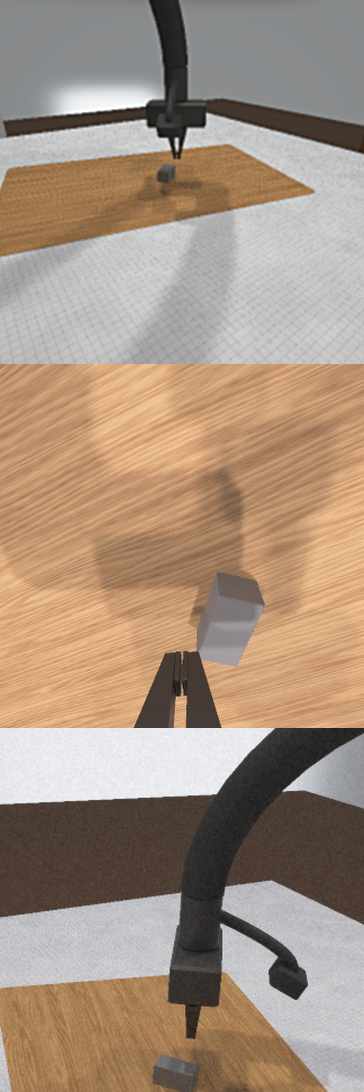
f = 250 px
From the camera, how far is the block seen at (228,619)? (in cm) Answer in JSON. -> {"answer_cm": 13.8}
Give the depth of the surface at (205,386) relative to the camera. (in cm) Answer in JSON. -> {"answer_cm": 11.4}
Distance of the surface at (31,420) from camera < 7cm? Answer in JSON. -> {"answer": false}
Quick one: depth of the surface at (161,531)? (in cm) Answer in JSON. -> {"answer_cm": 14.6}
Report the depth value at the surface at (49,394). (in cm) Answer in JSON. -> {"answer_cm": 12.1}
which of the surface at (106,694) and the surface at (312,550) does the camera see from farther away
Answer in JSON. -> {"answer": "surface at (106,694)"}
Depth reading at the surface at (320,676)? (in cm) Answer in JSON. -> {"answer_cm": 18.9}
